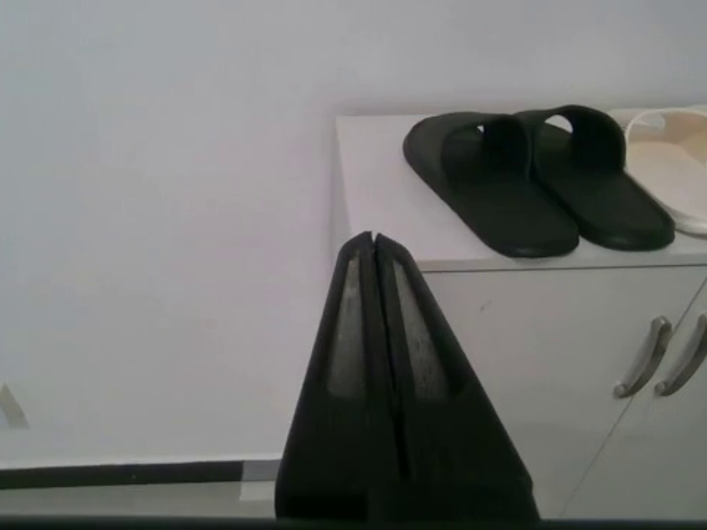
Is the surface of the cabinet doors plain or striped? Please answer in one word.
Plain
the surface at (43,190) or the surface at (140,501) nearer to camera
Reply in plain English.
The surface at (43,190), by the look of it.
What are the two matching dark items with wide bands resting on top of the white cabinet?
They are a pair of black slippers.
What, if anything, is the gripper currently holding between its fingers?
Nothing; the gripper is empty.
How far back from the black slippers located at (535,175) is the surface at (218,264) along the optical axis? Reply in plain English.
0.226 metres more distance.
